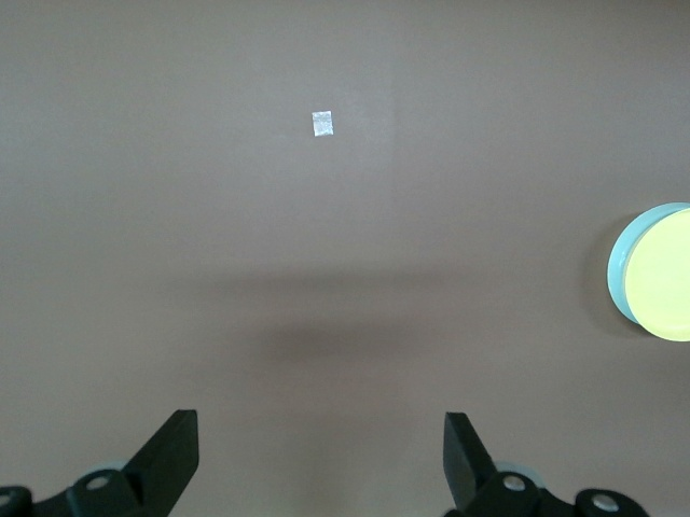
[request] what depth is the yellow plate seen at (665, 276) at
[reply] around 55.4 cm
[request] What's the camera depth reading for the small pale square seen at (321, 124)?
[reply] around 53.5 cm
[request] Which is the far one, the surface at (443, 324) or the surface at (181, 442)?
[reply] the surface at (443, 324)
